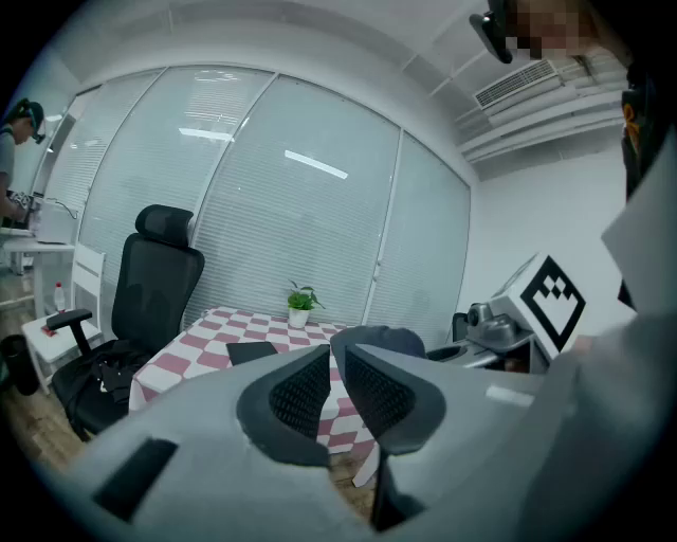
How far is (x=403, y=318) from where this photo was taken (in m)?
1.17

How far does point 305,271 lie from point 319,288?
134 millimetres

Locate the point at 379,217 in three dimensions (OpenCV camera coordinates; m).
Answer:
(0.273, -0.351, 1.044)

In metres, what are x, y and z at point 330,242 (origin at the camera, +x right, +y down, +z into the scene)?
(-0.051, -0.155, 0.942)

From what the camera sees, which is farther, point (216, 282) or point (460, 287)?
point (460, 287)

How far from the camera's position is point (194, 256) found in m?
0.58

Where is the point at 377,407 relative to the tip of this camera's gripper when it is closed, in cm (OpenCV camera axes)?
(1.3, 2.5, -3.8)

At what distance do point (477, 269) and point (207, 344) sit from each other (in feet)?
6.96

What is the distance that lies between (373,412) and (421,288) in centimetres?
131.6

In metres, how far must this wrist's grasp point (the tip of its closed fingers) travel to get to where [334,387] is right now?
0.38

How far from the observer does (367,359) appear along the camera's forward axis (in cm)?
8.6

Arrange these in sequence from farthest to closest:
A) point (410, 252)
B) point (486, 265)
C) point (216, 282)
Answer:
point (486, 265) > point (410, 252) > point (216, 282)

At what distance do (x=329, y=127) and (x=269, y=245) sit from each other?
2.975 ft

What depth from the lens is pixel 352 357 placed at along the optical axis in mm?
96

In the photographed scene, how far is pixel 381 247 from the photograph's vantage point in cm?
104.5

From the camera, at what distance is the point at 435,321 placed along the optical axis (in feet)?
4.32

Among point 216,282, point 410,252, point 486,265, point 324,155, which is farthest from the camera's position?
point 486,265

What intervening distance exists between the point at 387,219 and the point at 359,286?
0.50m

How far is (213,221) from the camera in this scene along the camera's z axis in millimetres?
714

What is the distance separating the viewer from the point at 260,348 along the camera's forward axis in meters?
0.46

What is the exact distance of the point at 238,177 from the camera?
29.13 inches

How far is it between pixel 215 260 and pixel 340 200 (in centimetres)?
79.9

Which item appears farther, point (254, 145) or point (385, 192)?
point (385, 192)

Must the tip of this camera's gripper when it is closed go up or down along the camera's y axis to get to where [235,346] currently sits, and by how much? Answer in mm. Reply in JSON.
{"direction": "down", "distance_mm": 188}

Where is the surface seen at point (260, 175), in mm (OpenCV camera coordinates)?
(-446, -534, 781)

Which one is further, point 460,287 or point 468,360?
point 460,287

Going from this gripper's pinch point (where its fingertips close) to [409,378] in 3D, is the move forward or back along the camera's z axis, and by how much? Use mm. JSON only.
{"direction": "back", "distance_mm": 49}
